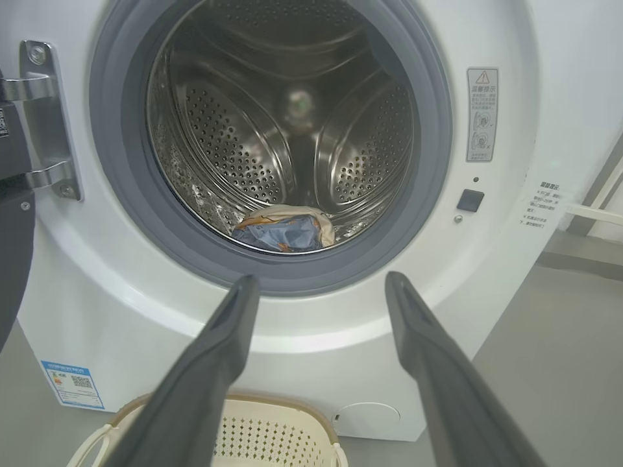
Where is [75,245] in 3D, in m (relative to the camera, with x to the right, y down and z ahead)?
(-0.244, 0.013, 0.338)

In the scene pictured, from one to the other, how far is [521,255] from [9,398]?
761mm

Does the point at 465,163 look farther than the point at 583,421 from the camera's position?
No

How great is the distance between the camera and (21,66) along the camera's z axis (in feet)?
0.813

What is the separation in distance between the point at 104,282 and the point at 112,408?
245 millimetres

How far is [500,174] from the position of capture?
0.295 meters

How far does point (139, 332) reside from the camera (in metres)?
0.392

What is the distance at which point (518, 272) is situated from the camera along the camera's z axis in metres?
0.334

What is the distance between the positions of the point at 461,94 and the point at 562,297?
1005 mm

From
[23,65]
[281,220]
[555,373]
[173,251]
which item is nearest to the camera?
[23,65]

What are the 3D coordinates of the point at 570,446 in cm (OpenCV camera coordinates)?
(47.5, 39.4, 54.7)

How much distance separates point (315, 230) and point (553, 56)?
13.55 inches

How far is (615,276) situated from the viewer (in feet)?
3.652

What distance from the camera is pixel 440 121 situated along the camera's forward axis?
0.274 metres

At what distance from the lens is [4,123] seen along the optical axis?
0.232m

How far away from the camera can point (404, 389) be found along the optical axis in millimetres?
442

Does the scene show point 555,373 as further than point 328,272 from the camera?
Yes

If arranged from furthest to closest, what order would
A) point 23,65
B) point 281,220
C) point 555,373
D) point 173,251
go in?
point 555,373, point 281,220, point 173,251, point 23,65

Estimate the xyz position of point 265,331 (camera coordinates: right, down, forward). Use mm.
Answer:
(-58, 123, 408)

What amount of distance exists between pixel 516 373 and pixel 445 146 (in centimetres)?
64.2

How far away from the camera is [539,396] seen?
0.632 meters

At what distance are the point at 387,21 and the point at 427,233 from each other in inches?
7.98

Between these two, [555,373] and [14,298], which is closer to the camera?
[14,298]
